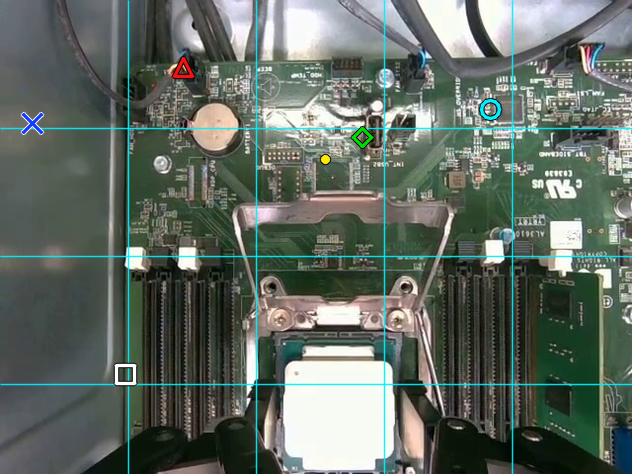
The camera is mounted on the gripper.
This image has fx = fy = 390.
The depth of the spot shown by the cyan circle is 16.3 centimeters.
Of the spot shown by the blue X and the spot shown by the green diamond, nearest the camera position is the spot shown by the blue X.
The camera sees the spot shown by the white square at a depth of 16.3 centimeters.
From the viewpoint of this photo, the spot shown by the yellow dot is 16.4 centimeters away.
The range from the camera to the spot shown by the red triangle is 14.8 centimeters.
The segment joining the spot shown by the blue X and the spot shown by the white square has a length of 10.3 centimeters.
